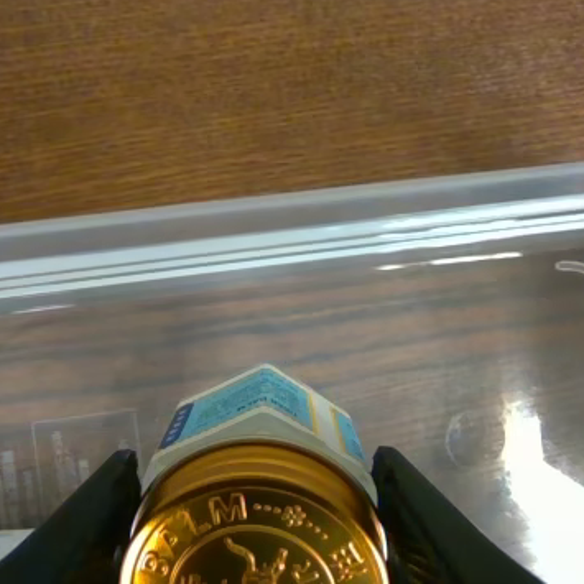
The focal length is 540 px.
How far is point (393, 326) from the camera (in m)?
0.167
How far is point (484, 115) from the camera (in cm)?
16.7
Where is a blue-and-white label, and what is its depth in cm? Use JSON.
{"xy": [262, 389], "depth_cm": 10.6}
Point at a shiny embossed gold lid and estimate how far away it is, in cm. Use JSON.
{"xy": [257, 517], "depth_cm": 7.1}
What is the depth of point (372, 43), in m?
0.163
